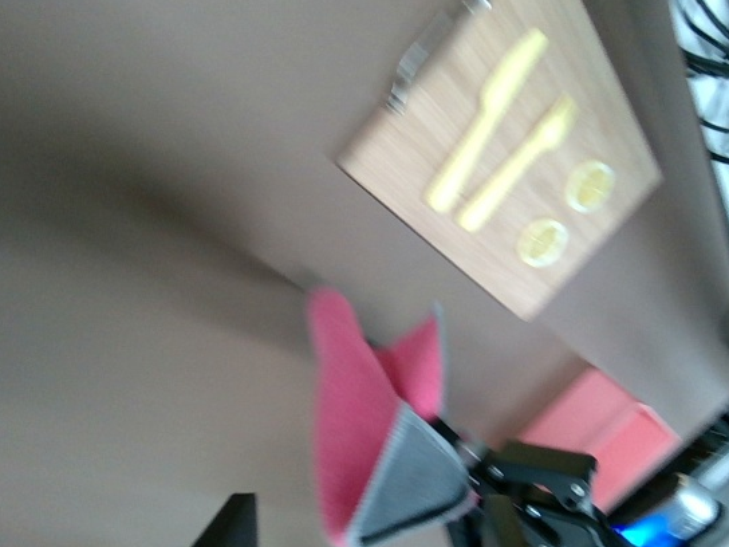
Prompt: Please say whether the cloth at <361, 408> lies to the right of the robot's hand. Reply YES or NO.
Response: NO

Prompt: In the approach direction, what's the distance between the fingertips and the cloth at <361, 408>? Give it in cm.
Response: approx. 16.8 cm

